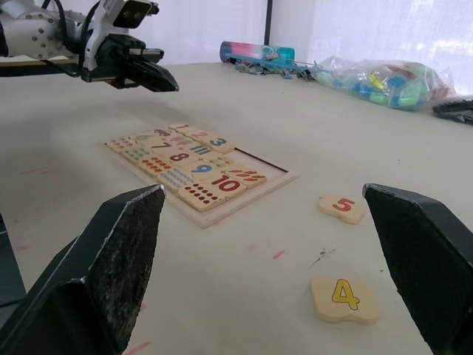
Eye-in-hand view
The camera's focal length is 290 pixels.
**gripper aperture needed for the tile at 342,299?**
0.037 m.

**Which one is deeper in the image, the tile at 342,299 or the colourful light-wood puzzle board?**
The colourful light-wood puzzle board.

